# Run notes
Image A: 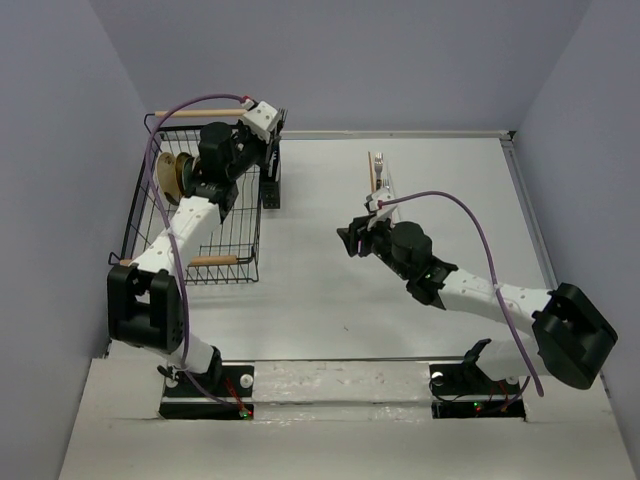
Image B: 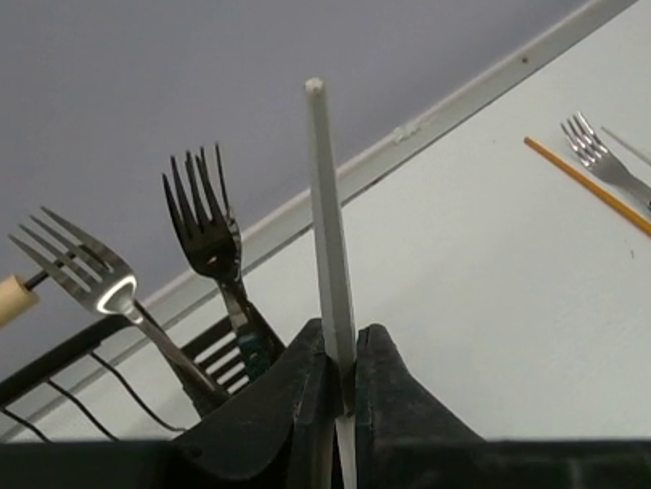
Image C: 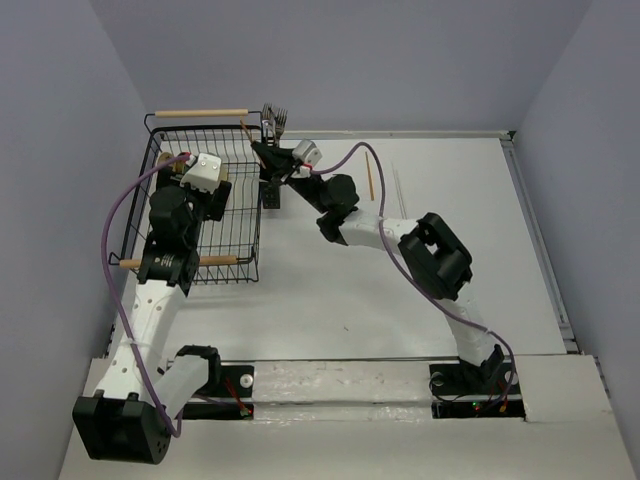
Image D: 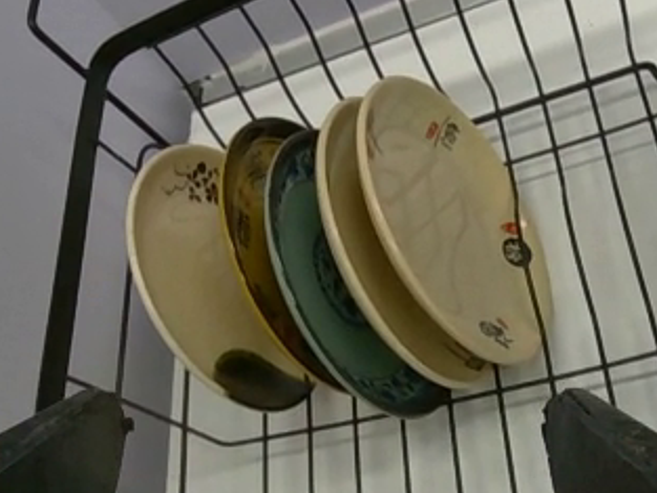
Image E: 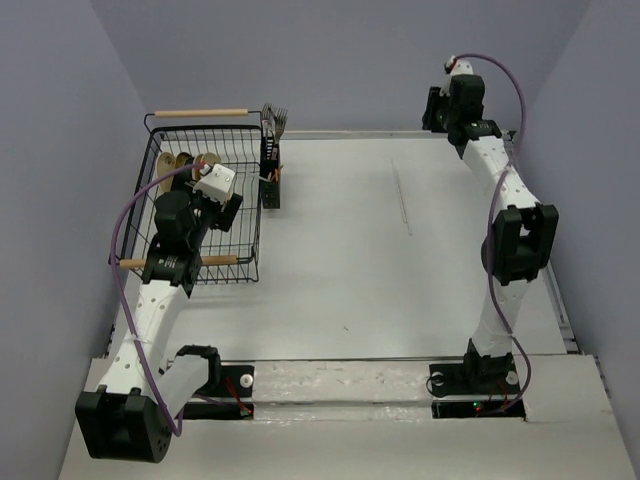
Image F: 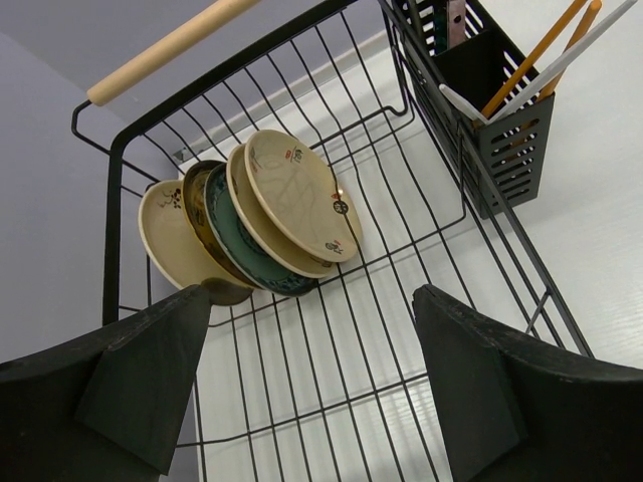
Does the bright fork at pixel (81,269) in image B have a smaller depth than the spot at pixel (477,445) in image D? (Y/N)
Y.
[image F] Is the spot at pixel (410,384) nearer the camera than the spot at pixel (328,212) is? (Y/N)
Y.
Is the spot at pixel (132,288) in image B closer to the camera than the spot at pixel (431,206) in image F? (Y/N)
Y.
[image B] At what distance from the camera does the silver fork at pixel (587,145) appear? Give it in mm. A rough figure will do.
508
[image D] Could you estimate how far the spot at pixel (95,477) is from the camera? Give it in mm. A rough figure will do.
137
